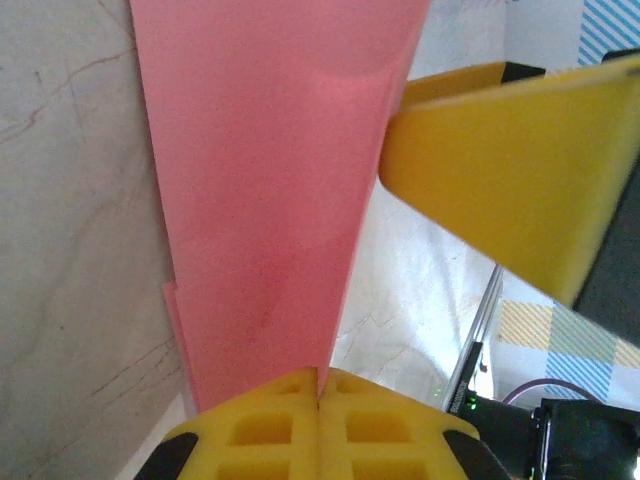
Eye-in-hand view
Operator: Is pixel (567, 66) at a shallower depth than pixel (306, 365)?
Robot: nope
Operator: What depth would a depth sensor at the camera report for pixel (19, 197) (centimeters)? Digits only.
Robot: 6.3
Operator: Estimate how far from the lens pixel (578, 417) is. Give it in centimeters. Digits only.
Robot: 32.8
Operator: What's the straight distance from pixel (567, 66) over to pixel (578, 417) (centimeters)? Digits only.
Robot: 40.7
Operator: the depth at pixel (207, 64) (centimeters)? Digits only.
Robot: 8.3
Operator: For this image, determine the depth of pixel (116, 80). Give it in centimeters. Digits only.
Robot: 7.5
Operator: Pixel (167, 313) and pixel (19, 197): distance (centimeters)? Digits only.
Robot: 3.8
